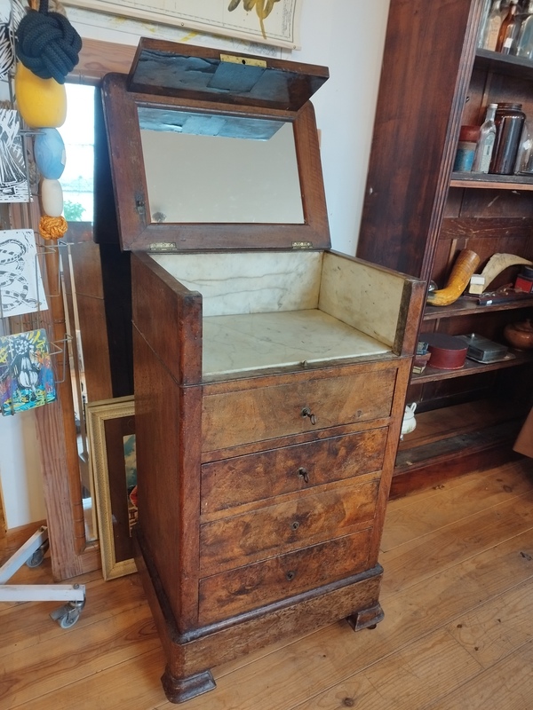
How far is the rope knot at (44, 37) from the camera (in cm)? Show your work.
Edges: (20, 19), (73, 69)
Real span: about 12.9 cm
Apparent span = sqrt((73 - 20)^2 + (69 - 19)^2) = 73 px
Focal length: about 490 px
Distance from the camera = focal length * real span / apparent span = 490 * 12.9 / 73 = 86.6 cm
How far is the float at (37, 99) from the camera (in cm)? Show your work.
Edges: (29, 70), (29, 127)
Real span: about 10.5 cm
Apparent span = 127 - 70 = 57 px
Distance from the camera = focal length * real span / apparent span = 490 * 10.5 / 57 = 90.3 cm
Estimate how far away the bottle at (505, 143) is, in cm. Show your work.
Edges: (511, 102), (503, 174)
Real span: about 25.2 cm
Apparent span = sqrt((511 - 503)^2 + (174 - 102)^2) = 72 px
Distance from the camera = focal length * real span / apparent span = 490 * 25.2 / 72 = 171.5 cm
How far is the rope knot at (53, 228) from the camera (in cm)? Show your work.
Edges: (38, 227), (67, 227)
Real span: about 5.8 cm
Apparent span = 67 - 38 = 29 px
Distance from the camera = focal length * real span / apparent span = 490 * 5.8 / 29 = 98.0 cm
